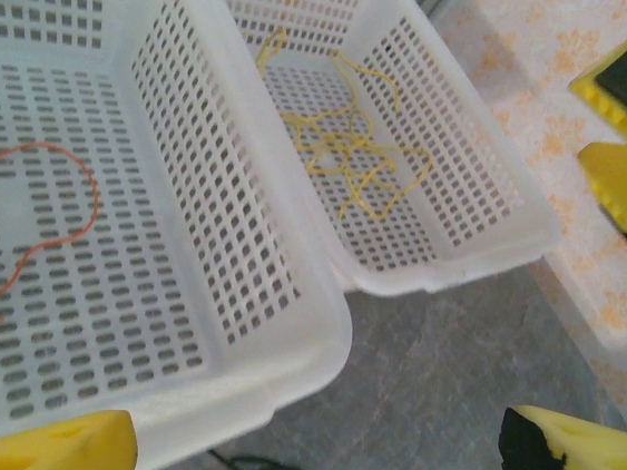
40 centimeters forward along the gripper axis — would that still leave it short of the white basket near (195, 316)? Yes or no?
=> No.
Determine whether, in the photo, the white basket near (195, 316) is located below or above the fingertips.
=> The white basket near (195, 316) appears above the fingertips in the photo.
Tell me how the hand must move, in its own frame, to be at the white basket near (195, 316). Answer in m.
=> The hand-frame displacement from the fingertips to the white basket near (195, 316) is 0.081 meters left, 0.086 meters down and 0.181 meters forward.
